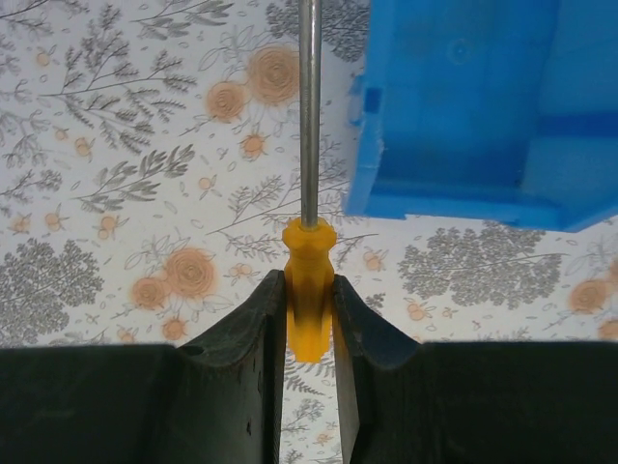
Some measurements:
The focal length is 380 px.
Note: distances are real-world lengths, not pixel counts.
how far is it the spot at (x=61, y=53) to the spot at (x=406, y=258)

approx. 30.7 cm

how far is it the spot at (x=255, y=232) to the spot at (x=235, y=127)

approx. 8.3 cm

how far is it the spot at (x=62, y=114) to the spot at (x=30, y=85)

approx. 3.0 cm

